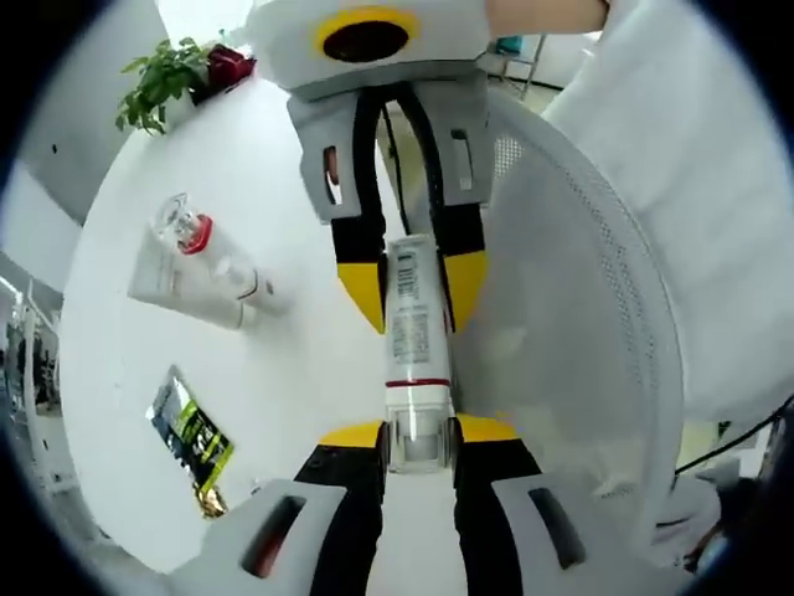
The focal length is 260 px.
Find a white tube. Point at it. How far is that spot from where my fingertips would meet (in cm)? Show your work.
Where the fingertips would meet: pixel (397, 398), depth ≈ 12.4 cm
White tube: pixel (419, 410), depth ≈ 10.3 cm
Ahead = object depth - fingertip depth = 10.3 - 12.4 = -2.1 cm
Right of the fingertips ≈ 1.0 cm
Down from the fingertips ≈ -0.3 cm
Straight-line distance = √(ahead² + right² + down²) = √((-2.1)² + 1.0² + (-0.3)²) = 2.3 cm
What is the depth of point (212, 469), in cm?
22.6
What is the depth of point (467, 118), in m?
0.09
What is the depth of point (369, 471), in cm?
6.7
